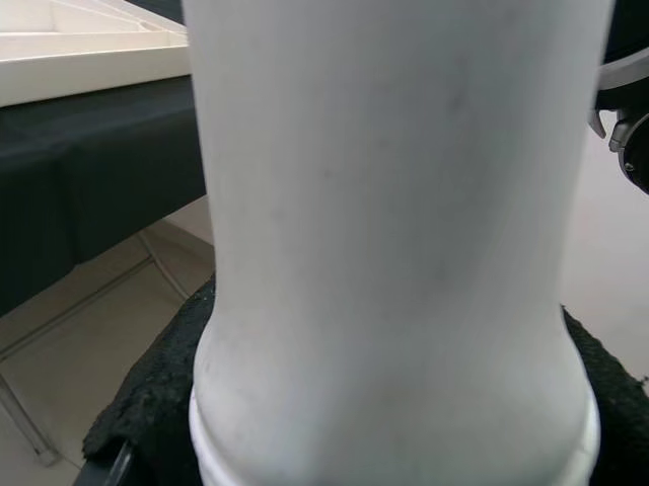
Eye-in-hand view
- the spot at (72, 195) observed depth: 35.4 centimetres
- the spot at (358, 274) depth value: 6.1 centimetres
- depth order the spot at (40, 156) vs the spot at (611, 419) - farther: the spot at (40, 156)
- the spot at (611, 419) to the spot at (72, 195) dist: 39.7 centimetres
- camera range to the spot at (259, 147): 5.9 centimetres
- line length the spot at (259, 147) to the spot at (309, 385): 3.6 centimetres
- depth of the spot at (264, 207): 6.1 centimetres
